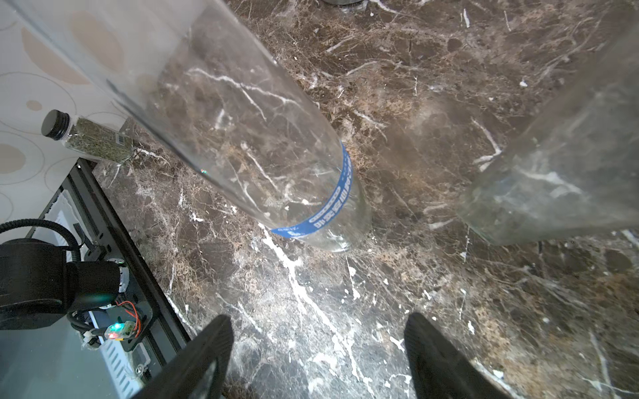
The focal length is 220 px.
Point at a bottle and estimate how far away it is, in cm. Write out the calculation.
Pixel: (87, 137)
Opposite edges: (81, 152), (94, 122)
Size in pixels = √((94 − 81)² + (152 − 122)²) = 33 px
True size ≈ 5.2 cm
Distance from the camera = focal length × true size / size in pixels = 220 × 5.2 / 33 = 34.7 cm
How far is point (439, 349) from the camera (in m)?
0.073
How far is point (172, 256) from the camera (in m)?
0.341
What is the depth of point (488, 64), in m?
0.247
